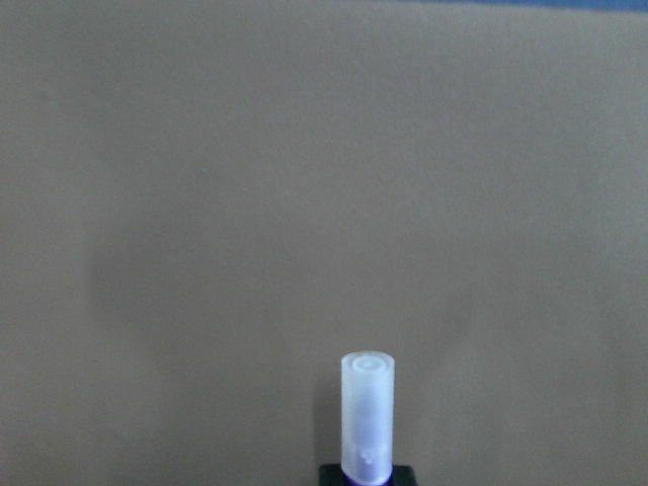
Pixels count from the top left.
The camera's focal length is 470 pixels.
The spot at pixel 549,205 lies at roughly 16.5 centimetres from the camera.
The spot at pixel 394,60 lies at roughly 16.1 centimetres from the camera.
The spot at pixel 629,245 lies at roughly 16.6 centimetres from the camera.
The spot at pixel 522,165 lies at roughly 16.4 centimetres from the camera.
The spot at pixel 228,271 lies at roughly 17.2 centimetres from the camera.
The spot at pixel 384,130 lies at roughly 16.4 centimetres from the camera.
